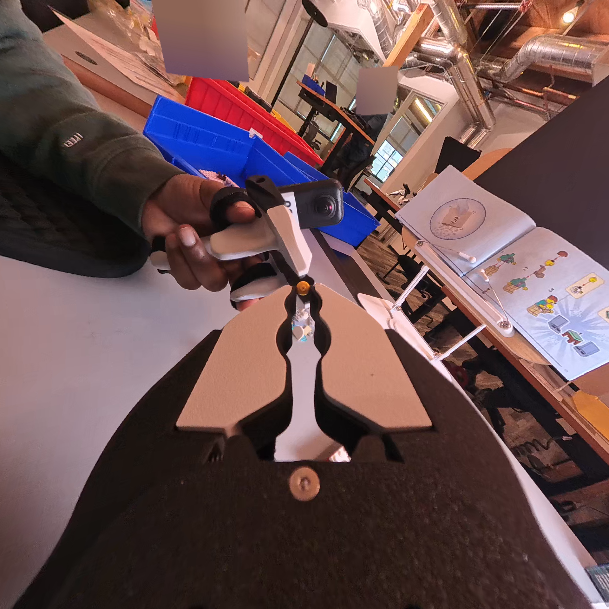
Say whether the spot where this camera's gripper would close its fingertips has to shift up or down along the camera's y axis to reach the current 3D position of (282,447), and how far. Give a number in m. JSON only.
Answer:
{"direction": "down", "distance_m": 0.131}

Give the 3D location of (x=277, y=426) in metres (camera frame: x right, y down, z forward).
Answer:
(-0.008, 0.035, 0.073)

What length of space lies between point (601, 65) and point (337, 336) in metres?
3.911

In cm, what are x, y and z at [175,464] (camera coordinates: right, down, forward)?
(-2.8, 3.5, 5.6)

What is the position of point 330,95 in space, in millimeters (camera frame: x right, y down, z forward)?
(326, -2594, 3178)

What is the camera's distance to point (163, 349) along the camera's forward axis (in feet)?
0.719

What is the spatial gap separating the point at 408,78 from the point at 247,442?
682.2 cm

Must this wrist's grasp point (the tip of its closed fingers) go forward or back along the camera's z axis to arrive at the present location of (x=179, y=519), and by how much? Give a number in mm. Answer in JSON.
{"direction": "back", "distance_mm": 99}

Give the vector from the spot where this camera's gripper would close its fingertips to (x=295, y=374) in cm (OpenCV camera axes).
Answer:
(-0.9, 8.7, 14.3)

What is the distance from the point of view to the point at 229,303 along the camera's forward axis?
0.306 meters

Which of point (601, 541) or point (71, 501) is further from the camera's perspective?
point (601, 541)

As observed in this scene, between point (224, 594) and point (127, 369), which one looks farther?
point (127, 369)

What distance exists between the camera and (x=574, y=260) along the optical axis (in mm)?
351

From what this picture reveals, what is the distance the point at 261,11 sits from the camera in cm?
496.2

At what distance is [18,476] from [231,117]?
2.693 feet

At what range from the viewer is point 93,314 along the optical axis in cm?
20.5

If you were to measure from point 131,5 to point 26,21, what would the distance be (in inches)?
53.45

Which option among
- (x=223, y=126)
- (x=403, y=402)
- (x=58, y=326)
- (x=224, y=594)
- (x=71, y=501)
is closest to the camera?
(x=224, y=594)

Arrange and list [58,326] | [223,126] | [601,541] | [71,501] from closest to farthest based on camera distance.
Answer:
[71,501] < [58,326] < [223,126] < [601,541]

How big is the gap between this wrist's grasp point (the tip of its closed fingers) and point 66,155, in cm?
23.0

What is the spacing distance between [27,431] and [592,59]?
13.788 feet

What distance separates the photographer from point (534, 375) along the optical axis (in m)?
1.252

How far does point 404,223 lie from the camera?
0.504 metres

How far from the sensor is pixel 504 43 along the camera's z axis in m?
3.532

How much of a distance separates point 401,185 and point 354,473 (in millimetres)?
5771

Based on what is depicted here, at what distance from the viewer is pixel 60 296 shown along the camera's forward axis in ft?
0.656
